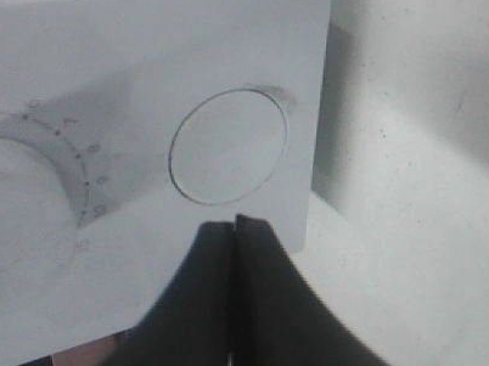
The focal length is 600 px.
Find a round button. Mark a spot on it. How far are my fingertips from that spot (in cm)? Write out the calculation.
Where the fingertips would meet: pixel (231, 264), depth: about 12.0 cm
Round button: pixel (229, 145), depth: about 16.9 cm
Ahead = object depth - fingertip depth = 16.9 - 12.0 = 4.9 cm
Right of the fingertips: about -0.1 cm
Down from the fingertips: about -2.1 cm
Distance = sqrt(ahead^2 + right^2 + down^2) = sqrt(4.9^2 + (-0.1)^2 + (-2.1)^2) = 5.3 cm
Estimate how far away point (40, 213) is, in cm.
13.4
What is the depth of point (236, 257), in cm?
10.0
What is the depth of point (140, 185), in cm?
16.2
